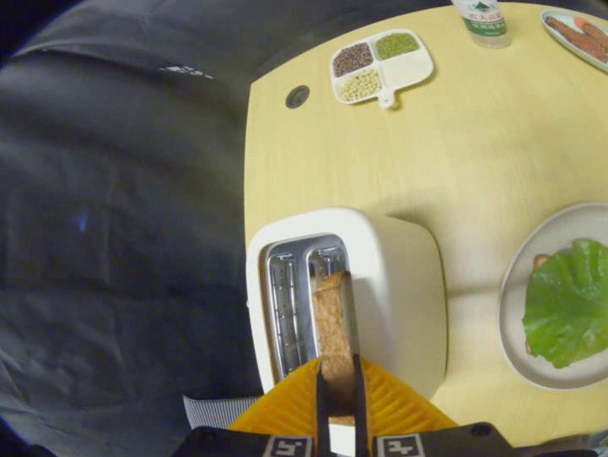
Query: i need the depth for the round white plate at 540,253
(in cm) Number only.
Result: 19.1
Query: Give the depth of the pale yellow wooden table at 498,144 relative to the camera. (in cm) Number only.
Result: 24.5
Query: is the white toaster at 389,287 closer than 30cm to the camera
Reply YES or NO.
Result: YES
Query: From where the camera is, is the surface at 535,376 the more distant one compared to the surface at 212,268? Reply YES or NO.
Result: NO
